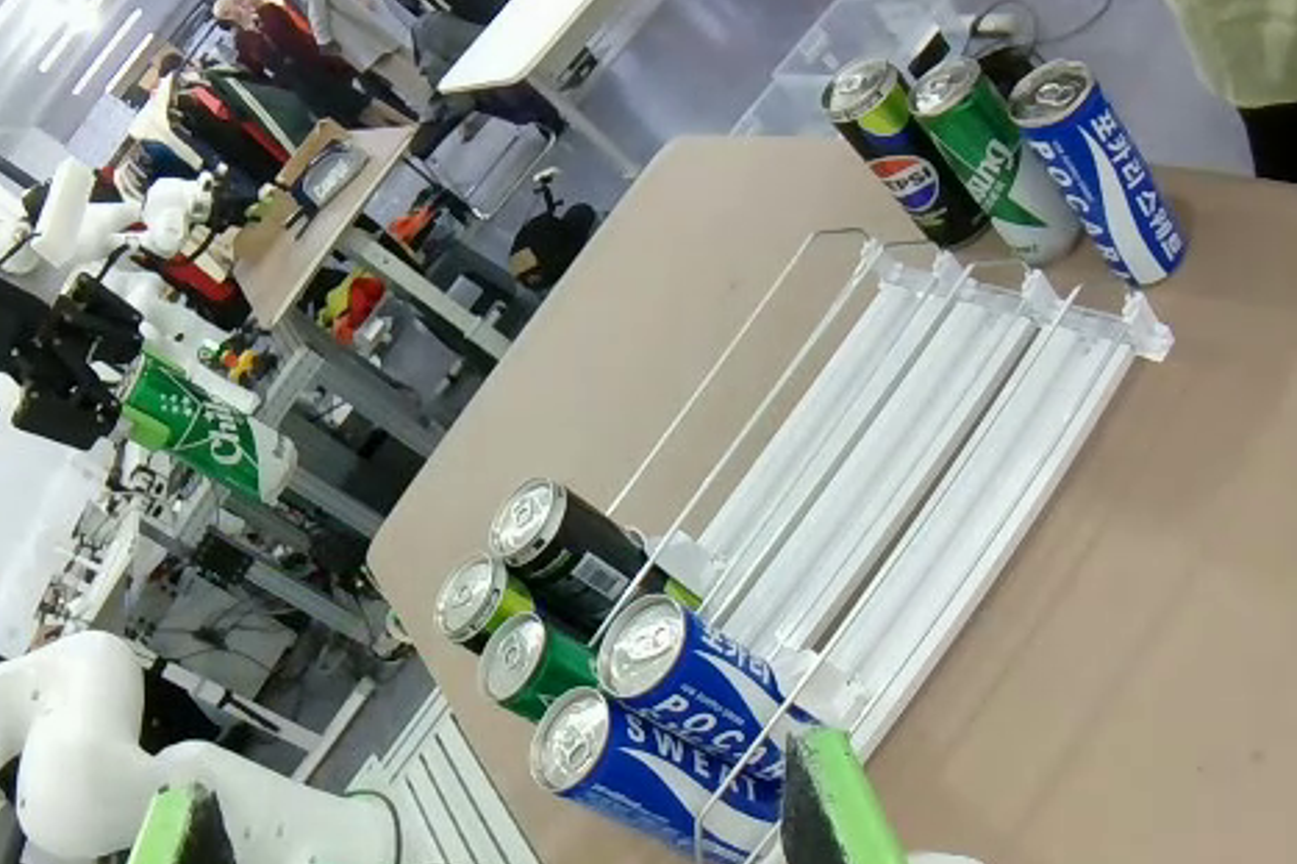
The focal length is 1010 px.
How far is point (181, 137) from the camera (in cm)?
370.8
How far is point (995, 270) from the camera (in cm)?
60.3
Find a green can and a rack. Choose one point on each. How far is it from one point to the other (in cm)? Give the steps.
Green can: at (529, 665), depth ≈ 51.1 cm
Rack: at (848, 554), depth ≈ 57.4 cm
Difference across the image ≈ 19.0 cm
Depth difference = 57.4 - 51.1 = 6.3 cm
Straight-line distance = √(difference across the image² + depth difference²) = √(19.0² + 6.3²) = 20.0 cm
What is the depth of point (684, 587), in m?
0.630
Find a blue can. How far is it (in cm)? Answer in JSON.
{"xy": [670, 670], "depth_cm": 43.3}
